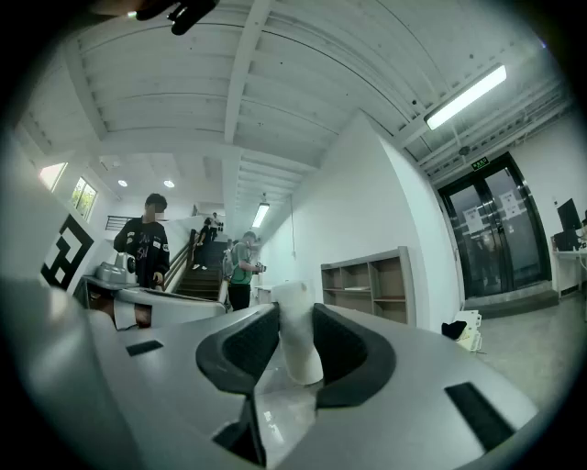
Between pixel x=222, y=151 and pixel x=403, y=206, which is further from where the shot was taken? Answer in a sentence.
As for pixel x=403, y=206 and pixel x=222, y=151, the farther away is pixel x=222, y=151.
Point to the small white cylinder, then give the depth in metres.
x=297, y=354, 0.1 metres
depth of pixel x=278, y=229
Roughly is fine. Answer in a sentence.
Pixel x=278, y=229 is at a depth of 3.3 metres.
